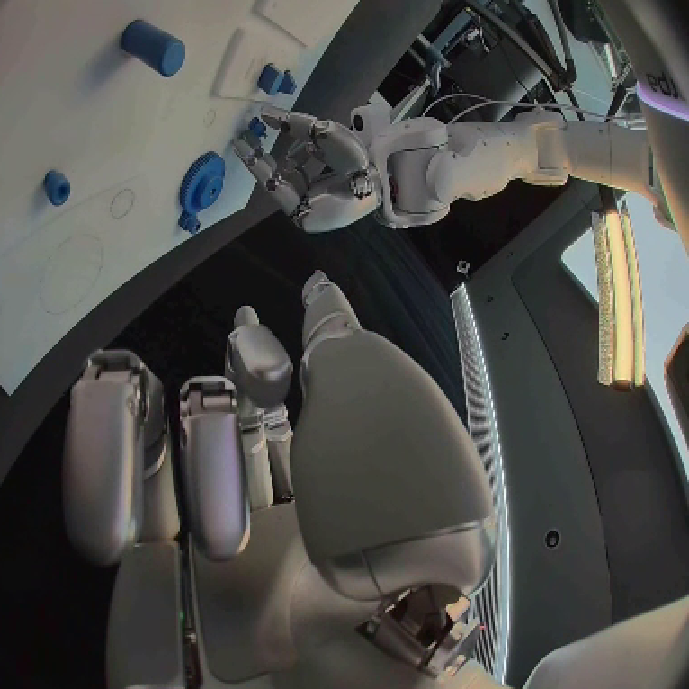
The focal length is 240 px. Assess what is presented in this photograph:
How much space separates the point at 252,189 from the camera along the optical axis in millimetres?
360

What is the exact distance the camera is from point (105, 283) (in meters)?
0.16

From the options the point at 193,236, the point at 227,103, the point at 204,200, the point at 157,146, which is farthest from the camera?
the point at 193,236

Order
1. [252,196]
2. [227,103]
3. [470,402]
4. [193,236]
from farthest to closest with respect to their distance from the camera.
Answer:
[470,402] > [252,196] > [193,236] > [227,103]

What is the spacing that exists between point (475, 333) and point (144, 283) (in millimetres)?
2664

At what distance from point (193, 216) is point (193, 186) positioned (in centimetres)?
3.7

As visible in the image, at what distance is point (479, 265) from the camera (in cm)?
275.7

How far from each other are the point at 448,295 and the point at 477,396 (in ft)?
4.36

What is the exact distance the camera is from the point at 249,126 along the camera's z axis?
227 millimetres

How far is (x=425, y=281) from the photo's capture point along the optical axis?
2.37m

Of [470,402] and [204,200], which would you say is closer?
[204,200]

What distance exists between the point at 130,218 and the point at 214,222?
17.1 centimetres

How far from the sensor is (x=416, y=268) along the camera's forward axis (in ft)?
7.51

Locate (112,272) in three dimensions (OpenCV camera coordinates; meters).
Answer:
(-0.221, -0.060, 0.160)

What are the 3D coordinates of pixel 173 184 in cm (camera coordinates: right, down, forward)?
(-16.4, -13.1, 18.0)

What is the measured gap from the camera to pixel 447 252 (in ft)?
8.99

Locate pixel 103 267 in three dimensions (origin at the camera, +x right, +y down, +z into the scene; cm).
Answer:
(-21.7, -6.1, 14.5)

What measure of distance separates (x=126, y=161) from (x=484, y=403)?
89.73 inches

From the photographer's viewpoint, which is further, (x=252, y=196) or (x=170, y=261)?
(x=252, y=196)

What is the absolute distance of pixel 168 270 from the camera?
10.44 inches

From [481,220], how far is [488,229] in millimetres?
137

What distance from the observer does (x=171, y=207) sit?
19.8cm
